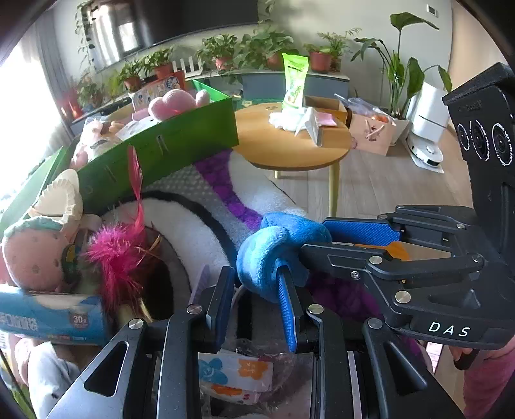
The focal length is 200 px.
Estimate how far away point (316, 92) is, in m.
1.014
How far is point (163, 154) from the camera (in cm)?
20.4
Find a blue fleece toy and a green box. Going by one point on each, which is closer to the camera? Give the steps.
Blue fleece toy: pixel (274, 246), depth ≈ 11.2 cm
Green box: pixel (192, 136), depth ≈ 20.8 cm
Comparison: 11.2 < 20.8
Answer: blue fleece toy
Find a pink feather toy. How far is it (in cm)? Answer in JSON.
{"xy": [117, 248], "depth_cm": 10.1}
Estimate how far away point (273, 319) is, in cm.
12.4
